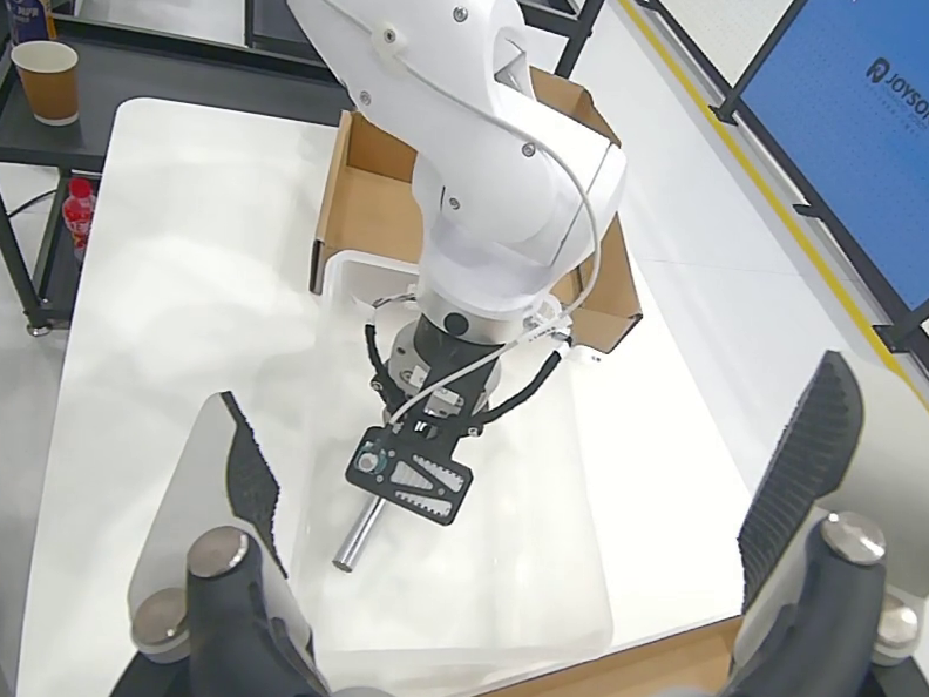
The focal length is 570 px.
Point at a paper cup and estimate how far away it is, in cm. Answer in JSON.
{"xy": [51, 66], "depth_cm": 67.0}
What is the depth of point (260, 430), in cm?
40.9
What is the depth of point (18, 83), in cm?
73.0
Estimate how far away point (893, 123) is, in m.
1.915
